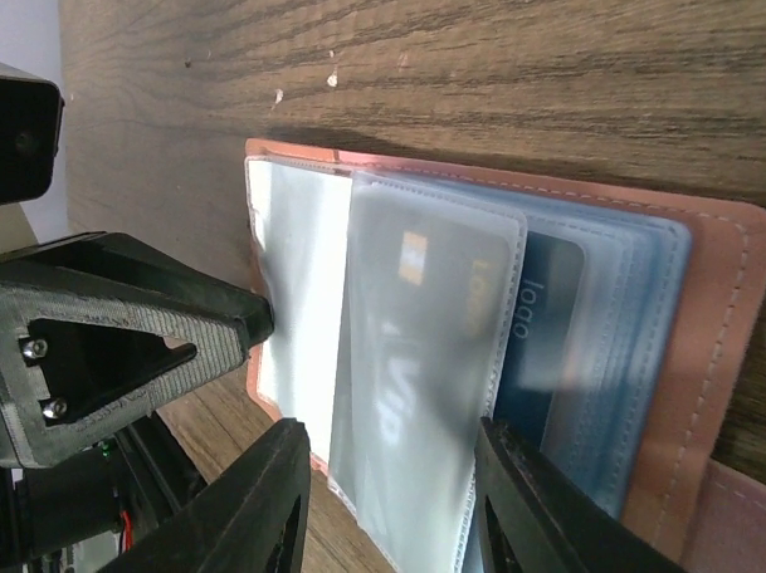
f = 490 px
If a scanner bar swept this photo starting at its right side, which would it pass over later, the blue card at [545, 334] or the grey card at [425, 347]?
a) the grey card
b) the blue card
a)
If something struck the blue card at [545, 334] on its right as seen in the photo, would the blue card at [545, 334] move toward the middle or the edge of the frame?
a) the edge
b) the middle
b)
